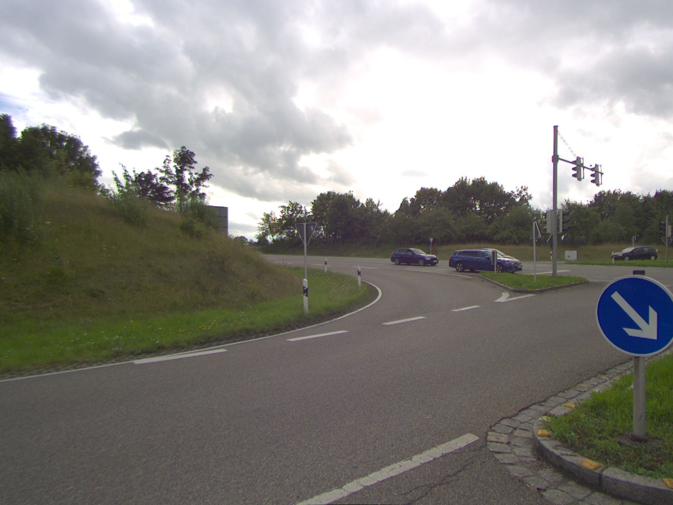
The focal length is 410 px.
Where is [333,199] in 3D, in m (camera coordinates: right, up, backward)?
(-0.46, 8.95, -73.11)

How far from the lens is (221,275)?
16.2 meters

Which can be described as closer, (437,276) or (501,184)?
(437,276)

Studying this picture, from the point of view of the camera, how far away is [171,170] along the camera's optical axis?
31.9m

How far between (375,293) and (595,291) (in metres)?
13.3

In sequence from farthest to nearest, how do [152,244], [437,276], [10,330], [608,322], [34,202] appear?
[437,276] → [152,244] → [34,202] → [10,330] → [608,322]

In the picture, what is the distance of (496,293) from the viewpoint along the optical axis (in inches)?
591

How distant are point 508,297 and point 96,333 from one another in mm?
12055

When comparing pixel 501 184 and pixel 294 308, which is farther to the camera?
pixel 501 184

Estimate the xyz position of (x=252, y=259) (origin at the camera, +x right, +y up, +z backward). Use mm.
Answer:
(-4155, -316, -20922)

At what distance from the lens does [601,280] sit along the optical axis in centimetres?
338

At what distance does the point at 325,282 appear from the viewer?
2130cm

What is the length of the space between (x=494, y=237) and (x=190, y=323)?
6009cm

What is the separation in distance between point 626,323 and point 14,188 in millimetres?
15604

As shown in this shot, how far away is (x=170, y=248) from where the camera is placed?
51.8 feet

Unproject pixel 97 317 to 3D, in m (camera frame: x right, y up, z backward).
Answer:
(-5.81, -1.53, -10.39)

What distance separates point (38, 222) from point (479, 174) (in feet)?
234

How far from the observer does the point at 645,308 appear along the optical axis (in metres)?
3.02

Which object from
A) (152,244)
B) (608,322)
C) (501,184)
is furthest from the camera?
(501,184)

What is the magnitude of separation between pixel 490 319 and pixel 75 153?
44.5 m

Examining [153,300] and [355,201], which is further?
[355,201]

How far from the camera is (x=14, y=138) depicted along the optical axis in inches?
902

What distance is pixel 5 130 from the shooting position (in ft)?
76.5
